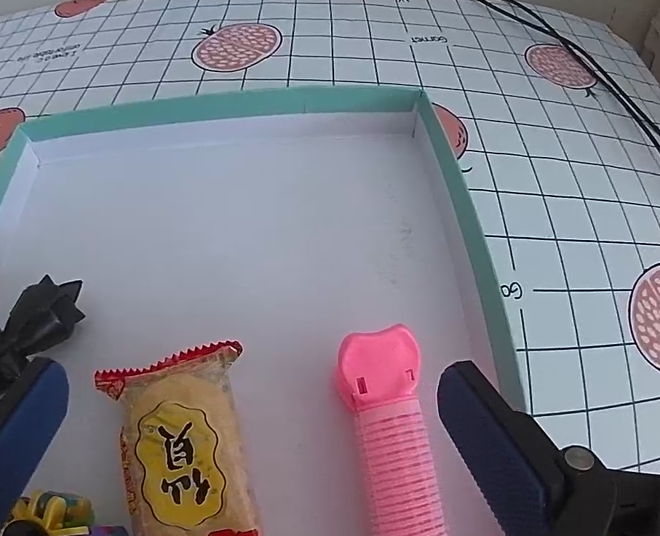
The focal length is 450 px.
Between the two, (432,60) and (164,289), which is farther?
(432,60)

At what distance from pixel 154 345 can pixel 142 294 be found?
0.025 meters

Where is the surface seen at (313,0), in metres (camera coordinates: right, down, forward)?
(-0.006, -0.224, 0.329)

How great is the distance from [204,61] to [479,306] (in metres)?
0.240

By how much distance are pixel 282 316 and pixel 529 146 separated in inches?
7.09

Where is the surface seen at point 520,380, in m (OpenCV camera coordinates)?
(0.066, 0.039, 0.140)

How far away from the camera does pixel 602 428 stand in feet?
0.528

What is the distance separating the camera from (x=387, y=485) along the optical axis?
0.417 ft

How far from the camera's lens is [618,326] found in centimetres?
18.6

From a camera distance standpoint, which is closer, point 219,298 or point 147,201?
point 219,298

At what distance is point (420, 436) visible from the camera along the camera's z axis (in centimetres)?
13.3

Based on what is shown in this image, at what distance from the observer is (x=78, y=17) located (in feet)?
1.066

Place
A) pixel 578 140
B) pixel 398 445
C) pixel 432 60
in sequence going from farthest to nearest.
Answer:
pixel 432 60, pixel 578 140, pixel 398 445

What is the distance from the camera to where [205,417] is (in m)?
0.132

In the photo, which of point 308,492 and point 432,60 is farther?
point 432,60

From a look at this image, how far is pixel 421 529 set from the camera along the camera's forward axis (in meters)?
0.118

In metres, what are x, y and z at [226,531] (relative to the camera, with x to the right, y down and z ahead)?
(-0.027, 0.080, 0.115)

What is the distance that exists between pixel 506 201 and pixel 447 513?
15.3cm

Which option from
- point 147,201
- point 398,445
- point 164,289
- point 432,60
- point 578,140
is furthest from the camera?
point 432,60

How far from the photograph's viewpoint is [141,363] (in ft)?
0.541

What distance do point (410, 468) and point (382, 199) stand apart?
0.126 m

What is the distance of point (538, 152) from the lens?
0.797ft

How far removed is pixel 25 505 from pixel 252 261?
13.3 cm
